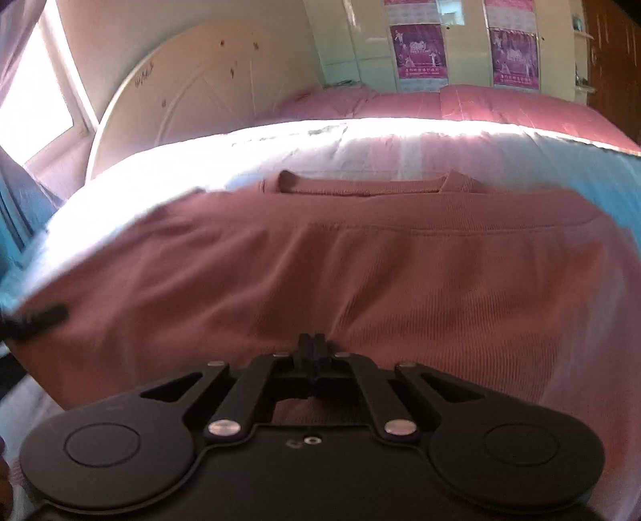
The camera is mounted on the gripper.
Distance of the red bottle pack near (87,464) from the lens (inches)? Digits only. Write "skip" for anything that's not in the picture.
skip
Find a dusty-pink ribbed garment. Give the pixel, then the depth in inches. Write "skip" for anything that's not in the picture.
(321,249), 8.1 in
Locate the rounded cream headboard with one point. Write "skip" for anything that's not in the picture.
(192,92)
